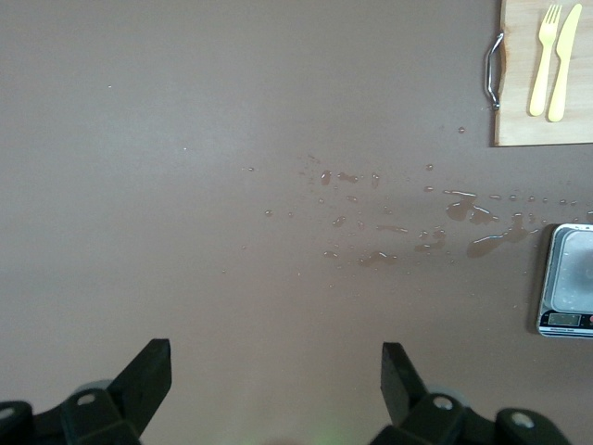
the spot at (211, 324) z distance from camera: 663 millimeters
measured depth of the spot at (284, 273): 643 millimeters
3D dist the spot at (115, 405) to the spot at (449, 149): 608 millimeters
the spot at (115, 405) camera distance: 109 millimeters
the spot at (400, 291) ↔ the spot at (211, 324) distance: 351 millimeters
